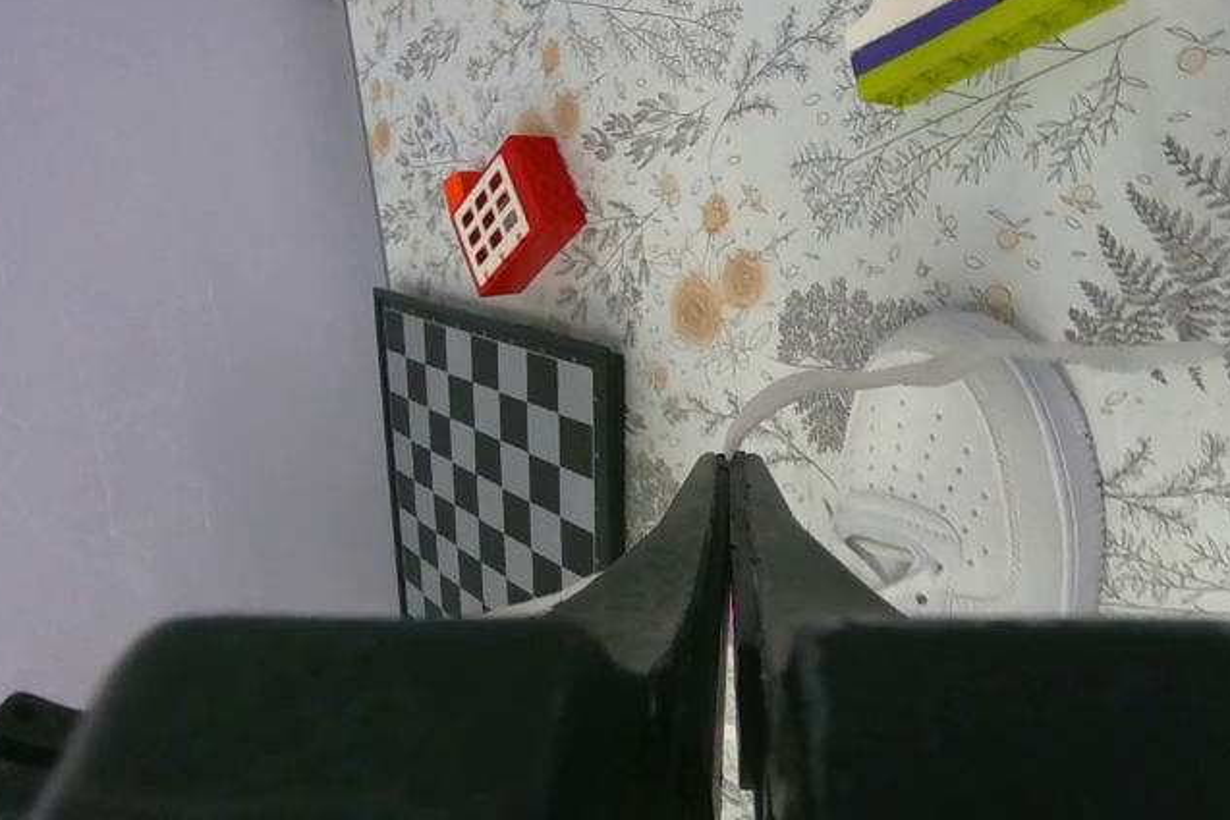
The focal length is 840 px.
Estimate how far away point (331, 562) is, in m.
0.770
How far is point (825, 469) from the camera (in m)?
0.420
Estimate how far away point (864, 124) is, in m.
0.373
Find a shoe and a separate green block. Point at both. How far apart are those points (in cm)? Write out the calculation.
Shoe: pixel (970, 506), depth ≈ 30.1 cm
Separate green block: pixel (1061, 0), depth ≈ 27.9 cm
Offset across the image ≈ 17.5 cm
Depth offset = 30.1 - 27.9 = 2.2 cm
Distance = sqrt(offset across the image^2 + depth offset^2) = sqrt(17.5^2 + 2.2^2) = 17.6 cm
